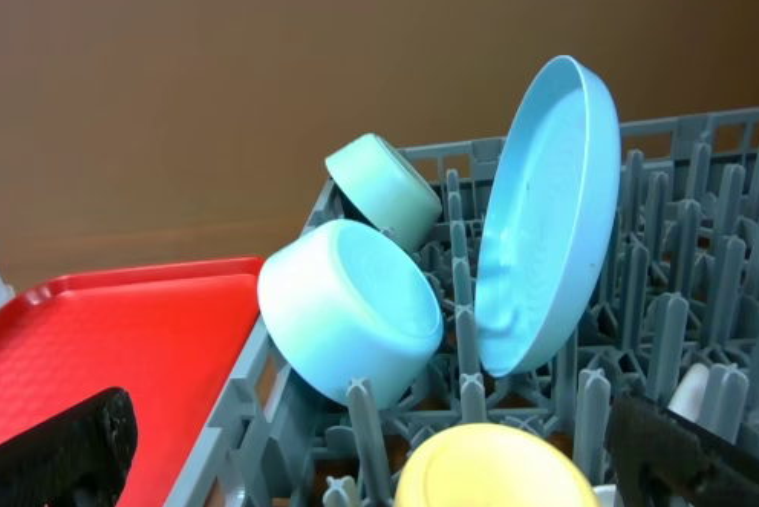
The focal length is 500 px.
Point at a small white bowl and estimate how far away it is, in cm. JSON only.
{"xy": [351, 310], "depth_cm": 25.0}
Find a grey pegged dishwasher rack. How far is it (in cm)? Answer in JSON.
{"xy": [732, 291], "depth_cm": 29.9}
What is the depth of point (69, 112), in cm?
62.2
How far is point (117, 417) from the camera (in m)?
0.09
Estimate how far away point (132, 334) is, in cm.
45.5
